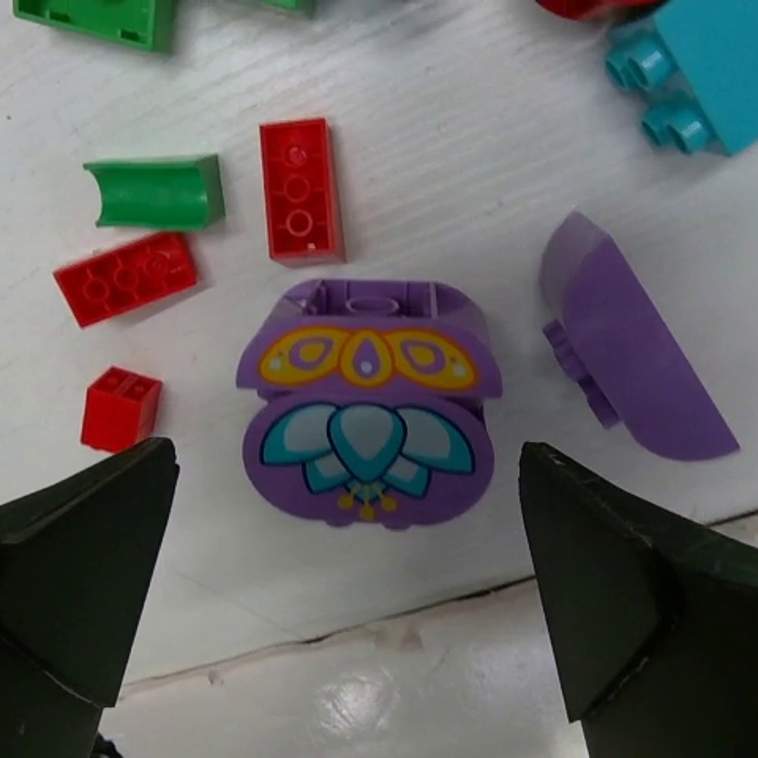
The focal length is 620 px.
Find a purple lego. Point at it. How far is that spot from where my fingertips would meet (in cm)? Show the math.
Where the fingertips would meet: pixel (343, 454), depth: about 14.9 cm
Purple lego: pixel (615, 346), depth: about 13.8 cm
Forward = object depth - fingertip depth = 13.8 - 14.9 = -1.1 cm
Right of the fingertips: about 6.1 cm
Down from the fingertips: about -2.5 cm
Straight-line distance = sqrt(forward^2 + right^2 + down^2) = sqrt((-1.1)^2 + 6.1^2 + (-2.5)^2) = 6.7 cm
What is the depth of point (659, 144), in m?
0.14
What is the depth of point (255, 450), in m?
0.16
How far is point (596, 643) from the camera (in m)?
0.10
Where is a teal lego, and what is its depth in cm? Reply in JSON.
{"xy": [722, 70], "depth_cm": 11.5}
